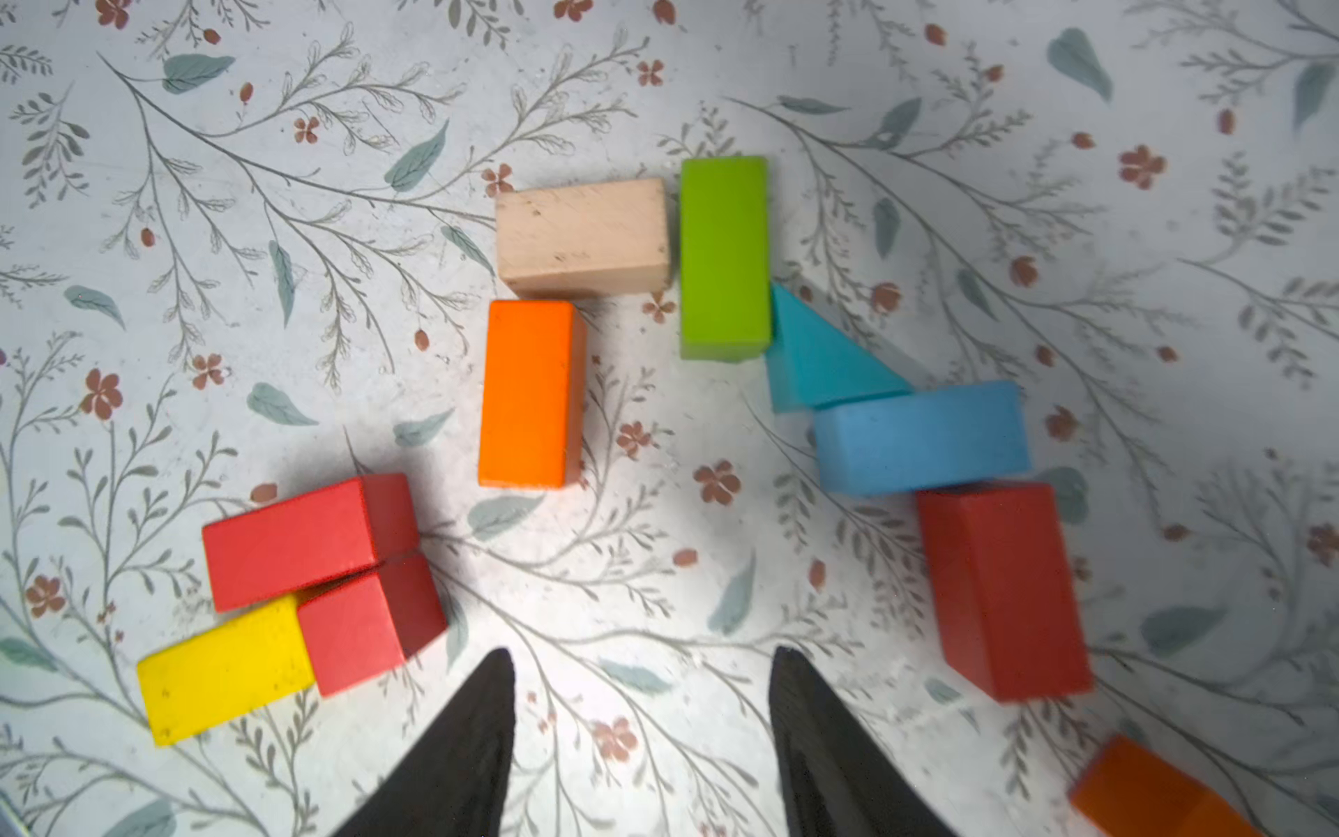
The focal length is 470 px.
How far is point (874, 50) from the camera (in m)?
0.192
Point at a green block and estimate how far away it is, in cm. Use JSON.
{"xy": [723, 257], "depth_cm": 15.7}
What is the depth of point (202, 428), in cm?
19.0
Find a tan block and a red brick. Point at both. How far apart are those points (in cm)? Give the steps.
Tan block: at (581, 236), depth ≈ 16.1 cm
Red brick: at (1003, 591), depth ≈ 14.5 cm
Difference across the image ≈ 17.1 cm
Depth difference = 16.1 - 14.5 = 1.6 cm
Straight-line distance = sqrt(difference across the image^2 + depth difference^2) = sqrt(17.1^2 + 1.6^2) = 17.2 cm
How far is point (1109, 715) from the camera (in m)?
0.167
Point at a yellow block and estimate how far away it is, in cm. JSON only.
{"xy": [224, 667], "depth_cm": 15.3}
